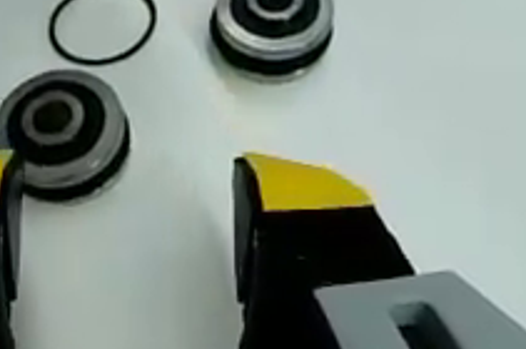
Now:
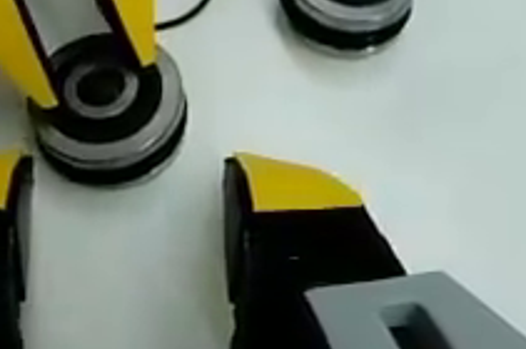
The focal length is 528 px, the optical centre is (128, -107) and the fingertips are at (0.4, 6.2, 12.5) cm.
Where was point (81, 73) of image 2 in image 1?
[35, 105]
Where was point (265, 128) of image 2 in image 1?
[202, 147]
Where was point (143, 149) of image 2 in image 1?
[90, 169]
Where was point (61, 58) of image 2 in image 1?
[18, 93]
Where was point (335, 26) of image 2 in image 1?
[259, 56]
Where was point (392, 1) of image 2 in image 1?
[310, 30]
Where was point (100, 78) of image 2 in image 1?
[52, 109]
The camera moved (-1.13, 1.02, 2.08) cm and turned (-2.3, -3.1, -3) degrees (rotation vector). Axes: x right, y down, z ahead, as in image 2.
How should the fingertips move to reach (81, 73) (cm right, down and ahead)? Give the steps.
Match in image 1: (35, 105)
Lens distortion: too large to triangulate
Depth by eye ≈ 13.5 cm
Right of the camera ≈ -1.3 cm
Down from the camera ≈ 4.8 cm
From the fingertips = (right, down, depth) − fingertips = (-1.3, 4.8, 13.5) − (0.4, 6.2, 12.5) = (-1.7, -1.4, 1.0) cm
Would the fingertips close on that exact spot? maybe
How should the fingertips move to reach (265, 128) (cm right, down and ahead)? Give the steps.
Match in image 1: (202, 147)
Lens distortion: too large to triangulate
Depth by eye ≈ 13.3 cm
Right of the camera ≈ 3.8 cm
Down from the camera ≈ 6.5 cm
From the fingertips = (right, down, depth) − fingertips = (3.8, 6.5, 13.3) − (0.4, 6.2, 12.5) = (3.4, 0.3, 0.8) cm
Would the fingertips close on that exact spot? maybe
